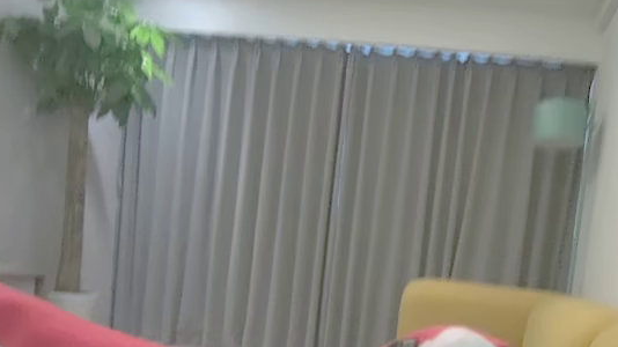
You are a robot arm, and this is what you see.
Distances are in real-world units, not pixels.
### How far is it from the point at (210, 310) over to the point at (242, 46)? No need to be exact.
Just about 1.7 metres.

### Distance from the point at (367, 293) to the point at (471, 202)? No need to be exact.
Around 0.9 metres.

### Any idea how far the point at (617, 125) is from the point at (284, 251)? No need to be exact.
I'd say 2.1 metres.

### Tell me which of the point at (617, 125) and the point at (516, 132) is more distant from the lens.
The point at (516, 132), by depth.

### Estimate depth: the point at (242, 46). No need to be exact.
Maybe 4.1 metres.

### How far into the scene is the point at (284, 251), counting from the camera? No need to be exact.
Somewhere near 3.8 metres.

